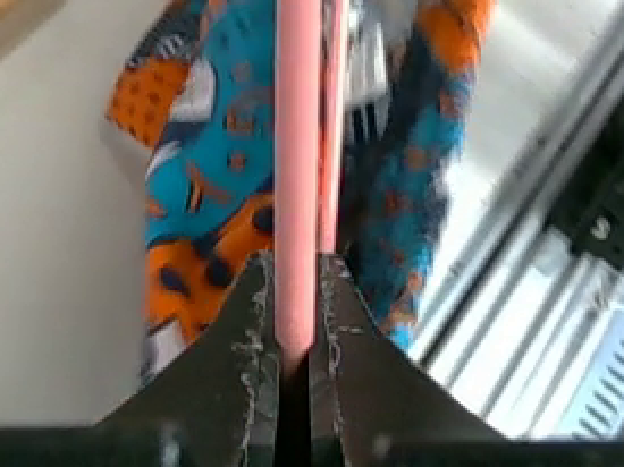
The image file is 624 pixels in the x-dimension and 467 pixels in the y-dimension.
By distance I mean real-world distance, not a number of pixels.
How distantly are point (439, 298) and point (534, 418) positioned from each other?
0.326 ft

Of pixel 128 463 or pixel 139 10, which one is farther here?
pixel 139 10

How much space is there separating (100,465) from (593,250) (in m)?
0.64

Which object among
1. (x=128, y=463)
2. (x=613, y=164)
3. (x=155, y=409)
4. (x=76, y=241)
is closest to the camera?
(x=128, y=463)

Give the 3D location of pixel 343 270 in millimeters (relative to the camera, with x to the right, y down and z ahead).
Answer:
(5, 5, 134)

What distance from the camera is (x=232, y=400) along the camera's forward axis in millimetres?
86

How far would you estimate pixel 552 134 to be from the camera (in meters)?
0.68

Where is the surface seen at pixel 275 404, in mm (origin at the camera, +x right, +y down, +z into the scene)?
(-3, 16, 85)

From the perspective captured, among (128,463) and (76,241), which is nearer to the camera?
(128,463)

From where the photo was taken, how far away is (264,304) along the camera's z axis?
11.6 cm

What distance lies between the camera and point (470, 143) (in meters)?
0.66

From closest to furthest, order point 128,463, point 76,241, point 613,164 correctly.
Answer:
1. point 128,463
2. point 76,241
3. point 613,164

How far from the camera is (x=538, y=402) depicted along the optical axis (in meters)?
0.60

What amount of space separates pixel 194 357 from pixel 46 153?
0.51 m

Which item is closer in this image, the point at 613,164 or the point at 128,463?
the point at 128,463

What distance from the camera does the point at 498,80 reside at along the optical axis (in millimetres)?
686

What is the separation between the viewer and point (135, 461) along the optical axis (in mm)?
35

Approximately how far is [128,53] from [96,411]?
0.24 m

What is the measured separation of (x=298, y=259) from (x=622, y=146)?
0.60 meters

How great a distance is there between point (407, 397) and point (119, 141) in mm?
526

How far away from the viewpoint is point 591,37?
2.378 feet

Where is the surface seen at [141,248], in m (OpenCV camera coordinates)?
(-0.109, 0.009, 0.568)

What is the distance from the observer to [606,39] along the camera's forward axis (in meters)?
0.73
